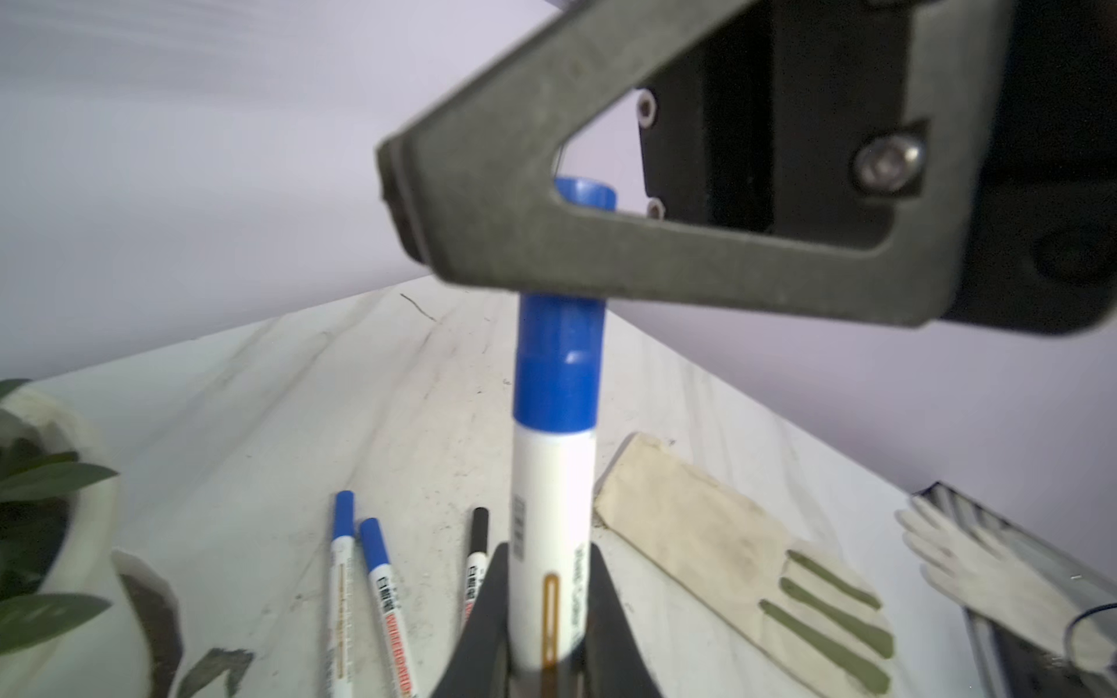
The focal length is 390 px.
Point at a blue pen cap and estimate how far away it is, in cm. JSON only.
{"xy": [370, 527], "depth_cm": 27.9}
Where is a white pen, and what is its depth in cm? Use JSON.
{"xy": [339, 612], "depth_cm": 23.6}
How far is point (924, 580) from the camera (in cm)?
39.7
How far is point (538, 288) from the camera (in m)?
0.046
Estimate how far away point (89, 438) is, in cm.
14.5
